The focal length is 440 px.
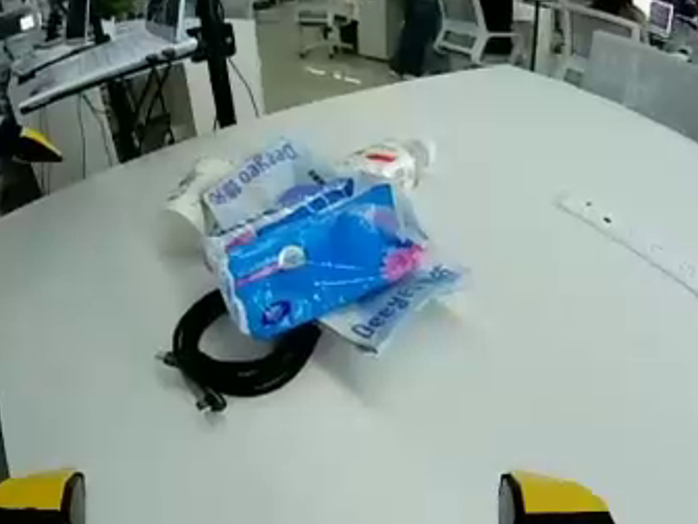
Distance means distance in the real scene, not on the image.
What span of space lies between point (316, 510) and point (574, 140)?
2.176 ft

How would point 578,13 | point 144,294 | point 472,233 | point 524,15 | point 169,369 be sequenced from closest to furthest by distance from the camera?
point 169,369, point 144,294, point 472,233, point 578,13, point 524,15

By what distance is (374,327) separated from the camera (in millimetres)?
272

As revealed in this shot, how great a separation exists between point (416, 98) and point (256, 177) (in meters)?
0.493

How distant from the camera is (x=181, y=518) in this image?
199 millimetres

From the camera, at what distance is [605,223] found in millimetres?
439

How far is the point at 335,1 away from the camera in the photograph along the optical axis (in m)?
4.182

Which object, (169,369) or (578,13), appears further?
(578,13)

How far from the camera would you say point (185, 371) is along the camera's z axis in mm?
268

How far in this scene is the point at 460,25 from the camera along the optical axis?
8.802 feet

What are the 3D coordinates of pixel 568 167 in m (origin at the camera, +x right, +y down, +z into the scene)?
(0.308, -0.132, 0.548)

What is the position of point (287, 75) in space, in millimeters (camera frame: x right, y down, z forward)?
(-505, -1679, 3681)

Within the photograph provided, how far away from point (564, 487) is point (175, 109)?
2299 millimetres

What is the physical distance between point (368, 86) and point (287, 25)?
1872mm

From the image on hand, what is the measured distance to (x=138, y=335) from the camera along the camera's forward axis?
0.308 m

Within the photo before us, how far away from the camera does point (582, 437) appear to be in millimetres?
241

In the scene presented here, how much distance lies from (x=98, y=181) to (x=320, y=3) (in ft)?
15.210

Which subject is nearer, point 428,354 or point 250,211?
point 428,354

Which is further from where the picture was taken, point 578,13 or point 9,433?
point 578,13

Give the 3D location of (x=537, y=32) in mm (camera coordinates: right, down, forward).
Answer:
(1646, -1914, 3096)

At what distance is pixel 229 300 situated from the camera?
0.265 meters

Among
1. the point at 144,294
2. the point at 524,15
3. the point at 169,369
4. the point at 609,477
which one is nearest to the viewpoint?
the point at 609,477

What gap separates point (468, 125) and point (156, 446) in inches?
24.06
